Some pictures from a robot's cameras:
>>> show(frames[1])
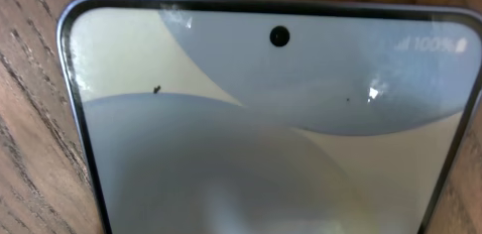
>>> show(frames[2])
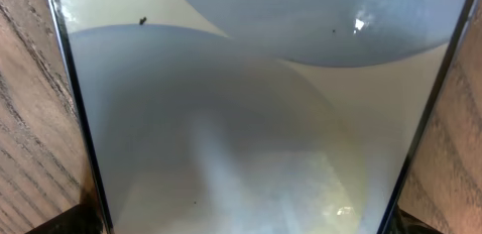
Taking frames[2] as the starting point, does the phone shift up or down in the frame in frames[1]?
Down

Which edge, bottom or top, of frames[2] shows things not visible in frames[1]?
Bottom

